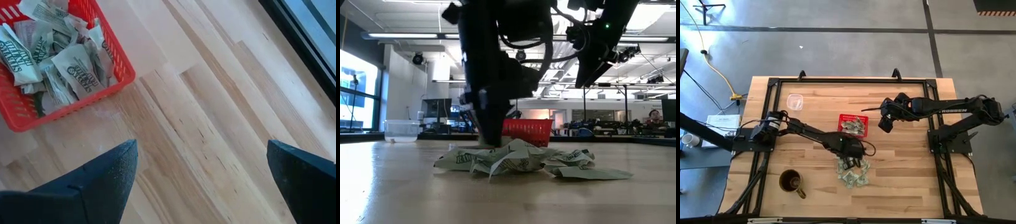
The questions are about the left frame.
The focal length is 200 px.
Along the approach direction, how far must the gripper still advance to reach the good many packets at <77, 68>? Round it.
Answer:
11 cm or so.
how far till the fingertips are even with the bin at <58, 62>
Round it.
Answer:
Looks like 10 cm.
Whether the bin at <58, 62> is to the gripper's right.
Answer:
no
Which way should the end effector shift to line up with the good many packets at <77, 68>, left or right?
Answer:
Left, that's it.
